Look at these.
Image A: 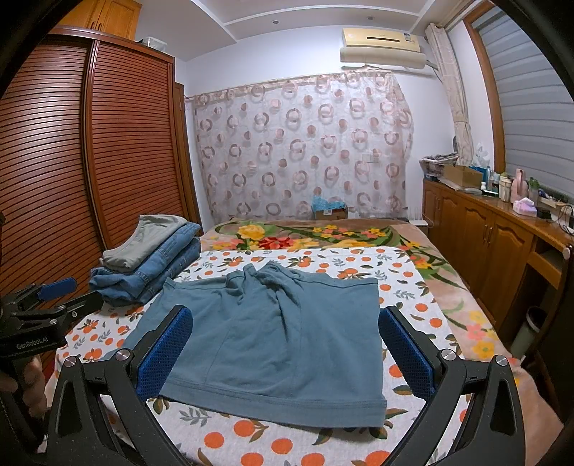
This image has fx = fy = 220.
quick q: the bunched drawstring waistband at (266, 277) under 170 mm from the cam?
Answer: No
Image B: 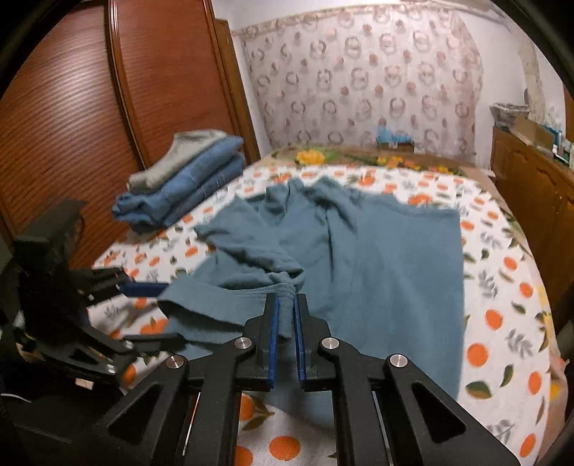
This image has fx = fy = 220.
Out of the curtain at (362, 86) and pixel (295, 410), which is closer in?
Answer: Pixel (295, 410)
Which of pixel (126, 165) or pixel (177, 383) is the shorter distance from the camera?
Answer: Pixel (177, 383)
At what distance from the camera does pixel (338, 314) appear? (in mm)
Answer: 164 mm
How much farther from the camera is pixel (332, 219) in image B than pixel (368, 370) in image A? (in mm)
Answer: 55 mm
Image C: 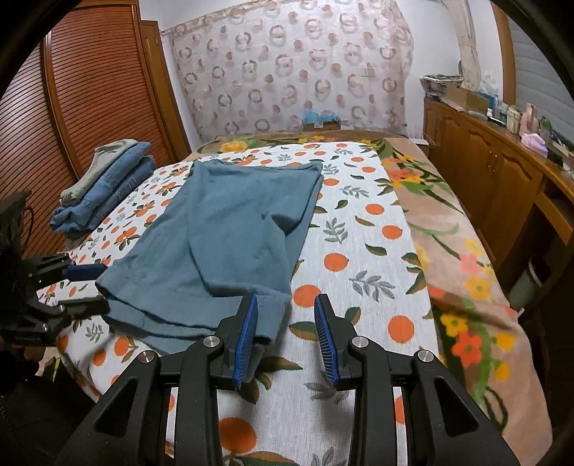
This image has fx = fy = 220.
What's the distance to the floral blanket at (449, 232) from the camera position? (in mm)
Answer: 540 mm
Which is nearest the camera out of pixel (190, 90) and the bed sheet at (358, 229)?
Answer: The bed sheet at (358, 229)
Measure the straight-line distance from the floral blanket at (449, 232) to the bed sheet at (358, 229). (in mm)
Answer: 528 mm
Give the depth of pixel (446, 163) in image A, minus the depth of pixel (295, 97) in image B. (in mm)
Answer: -367 mm
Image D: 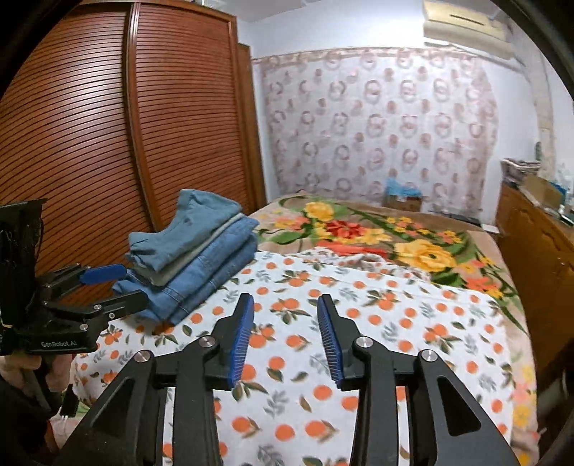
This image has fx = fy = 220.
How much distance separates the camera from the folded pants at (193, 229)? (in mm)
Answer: 407 mm
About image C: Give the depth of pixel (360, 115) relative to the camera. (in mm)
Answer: 1743 mm
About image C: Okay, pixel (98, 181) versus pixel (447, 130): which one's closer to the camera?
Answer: Pixel (98, 181)
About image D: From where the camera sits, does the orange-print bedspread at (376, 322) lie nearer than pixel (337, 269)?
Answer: Yes
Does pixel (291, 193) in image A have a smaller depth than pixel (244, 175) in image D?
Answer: No
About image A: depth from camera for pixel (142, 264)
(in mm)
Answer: 387 mm
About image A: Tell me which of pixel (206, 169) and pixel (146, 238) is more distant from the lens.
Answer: Pixel (206, 169)
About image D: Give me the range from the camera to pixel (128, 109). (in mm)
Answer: 642 mm
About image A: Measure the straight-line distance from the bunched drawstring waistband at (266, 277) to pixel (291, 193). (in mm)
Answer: 1896 mm
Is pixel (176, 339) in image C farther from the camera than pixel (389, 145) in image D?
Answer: No
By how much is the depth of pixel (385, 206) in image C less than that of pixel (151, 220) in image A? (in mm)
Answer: 283 mm
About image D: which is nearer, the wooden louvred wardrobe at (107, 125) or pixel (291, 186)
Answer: The wooden louvred wardrobe at (107, 125)
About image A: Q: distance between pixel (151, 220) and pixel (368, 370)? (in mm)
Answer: 571 mm
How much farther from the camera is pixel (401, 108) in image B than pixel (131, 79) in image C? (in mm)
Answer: 686 mm
